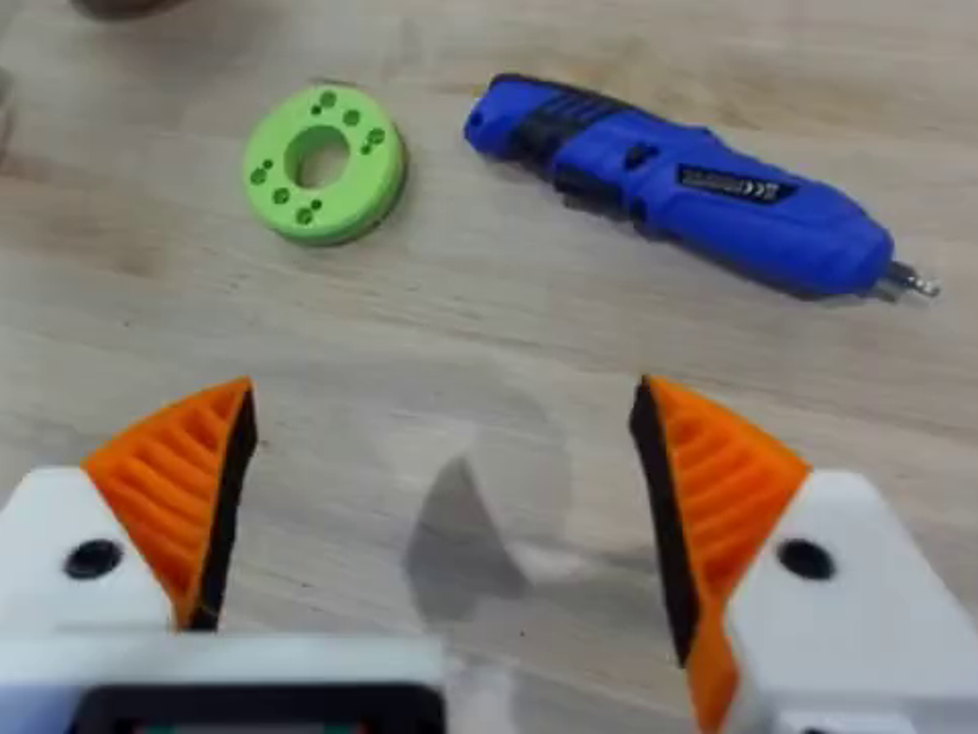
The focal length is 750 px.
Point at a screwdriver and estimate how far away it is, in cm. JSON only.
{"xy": [650, 170], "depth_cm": 34.4}
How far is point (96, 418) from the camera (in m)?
0.421
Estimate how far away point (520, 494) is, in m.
0.363
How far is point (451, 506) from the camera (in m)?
0.368
